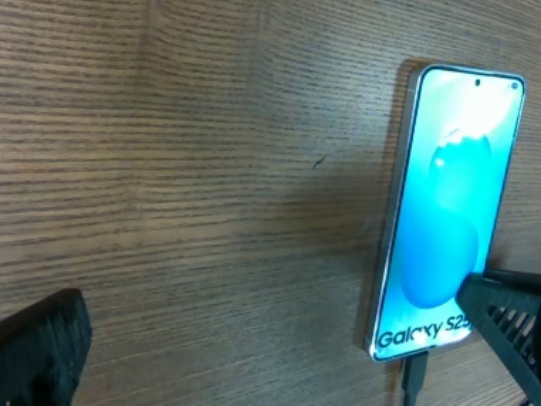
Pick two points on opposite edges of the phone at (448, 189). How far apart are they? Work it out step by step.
Real size ≈ 14.7 cm
Opposite edges: (420, 351), (470, 68)
Size in pixels = √((470 − 420)² + (351 − 68)²) = 287 px
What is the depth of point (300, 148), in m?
0.175
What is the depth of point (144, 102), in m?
0.138
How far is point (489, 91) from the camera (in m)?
0.218
